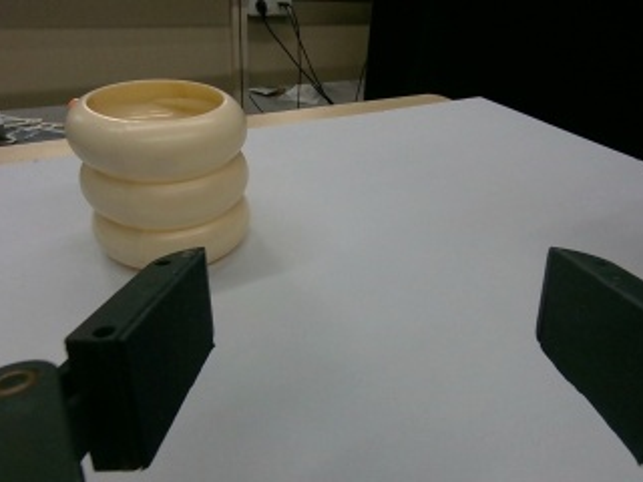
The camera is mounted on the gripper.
Seen from the camera, the holder near (163, 169) lies at a depth of 0.234 m.
The extra depth of point (525, 149) over point (224, 187) is 0.252 m.
From the look of it, point (338, 312) is 0.262 m from the camera.
In camera coordinates, point (17, 81) has a depth of 1.344 m.
Point (420, 85) lies at roughly 1.505 m from the camera.
The depth of point (304, 242) is 0.319 m.
